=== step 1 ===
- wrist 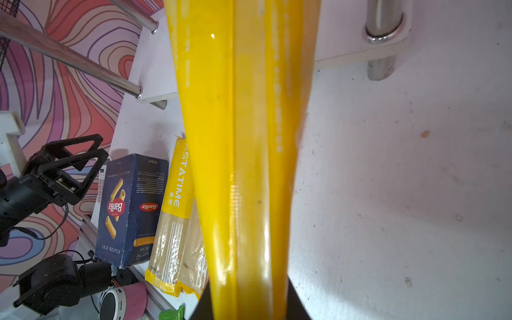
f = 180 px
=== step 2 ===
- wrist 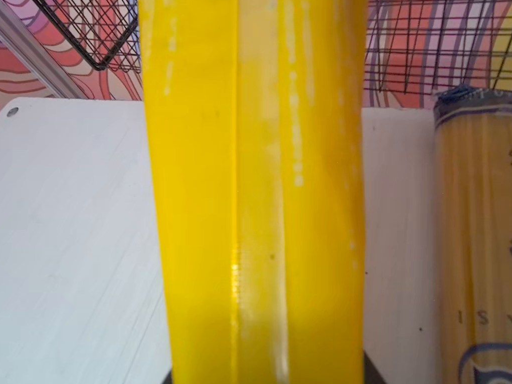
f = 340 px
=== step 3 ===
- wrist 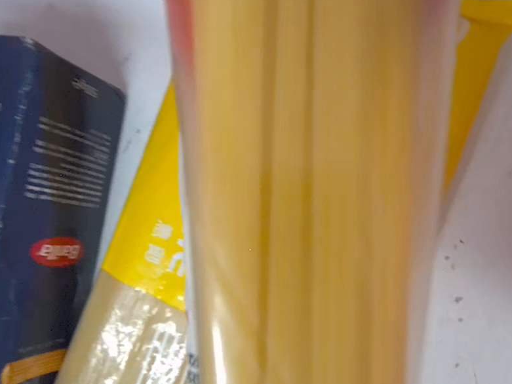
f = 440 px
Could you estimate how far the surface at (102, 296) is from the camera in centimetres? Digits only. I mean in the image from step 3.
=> 25.3
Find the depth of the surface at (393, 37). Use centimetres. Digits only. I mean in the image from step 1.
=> 15.5
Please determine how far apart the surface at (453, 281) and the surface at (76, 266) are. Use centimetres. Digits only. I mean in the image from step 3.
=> 21.2
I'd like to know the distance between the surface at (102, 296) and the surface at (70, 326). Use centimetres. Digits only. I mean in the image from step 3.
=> 3.3
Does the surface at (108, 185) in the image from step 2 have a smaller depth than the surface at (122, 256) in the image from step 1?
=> Yes
